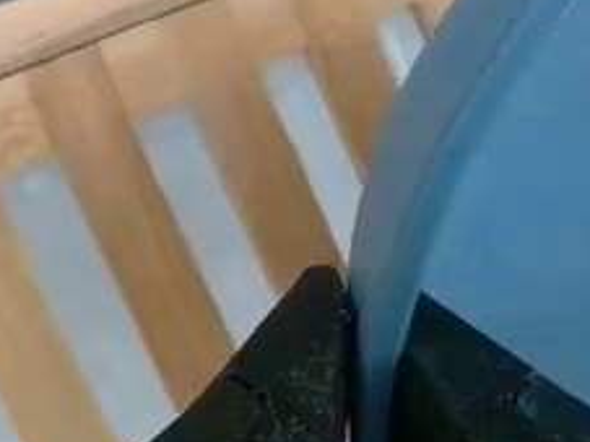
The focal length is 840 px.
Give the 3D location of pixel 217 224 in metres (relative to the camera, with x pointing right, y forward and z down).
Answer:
(-0.015, 0.158, 0.001)

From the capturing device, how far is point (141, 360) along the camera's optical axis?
15.4cm

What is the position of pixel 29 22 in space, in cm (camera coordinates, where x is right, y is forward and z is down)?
(-4.9, 15.3, -3.7)

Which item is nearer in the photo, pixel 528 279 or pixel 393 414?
pixel 393 414

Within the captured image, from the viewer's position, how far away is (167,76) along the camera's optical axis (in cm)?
15.6

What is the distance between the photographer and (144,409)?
0.154 meters

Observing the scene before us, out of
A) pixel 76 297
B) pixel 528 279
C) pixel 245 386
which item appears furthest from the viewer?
pixel 76 297

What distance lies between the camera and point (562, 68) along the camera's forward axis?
10.4 centimetres

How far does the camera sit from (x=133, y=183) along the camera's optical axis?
0.153 meters

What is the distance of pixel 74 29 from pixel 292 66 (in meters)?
0.043

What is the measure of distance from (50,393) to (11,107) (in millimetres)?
50

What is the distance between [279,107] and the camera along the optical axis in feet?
0.541

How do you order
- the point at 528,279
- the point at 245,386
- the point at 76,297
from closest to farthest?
the point at 245,386
the point at 528,279
the point at 76,297

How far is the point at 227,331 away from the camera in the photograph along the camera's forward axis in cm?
16.1

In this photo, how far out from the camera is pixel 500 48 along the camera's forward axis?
0.258 feet

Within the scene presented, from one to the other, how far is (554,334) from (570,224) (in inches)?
0.65

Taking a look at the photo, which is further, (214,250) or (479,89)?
(214,250)

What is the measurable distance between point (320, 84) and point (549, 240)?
0.067 meters

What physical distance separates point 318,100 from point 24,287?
6.7 centimetres

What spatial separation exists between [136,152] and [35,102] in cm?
2.0

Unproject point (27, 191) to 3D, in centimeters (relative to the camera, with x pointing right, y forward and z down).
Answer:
(-4.7, 14.6, -0.5)

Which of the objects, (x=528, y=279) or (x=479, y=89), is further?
(x=528, y=279)

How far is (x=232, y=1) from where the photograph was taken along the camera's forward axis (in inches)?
6.39
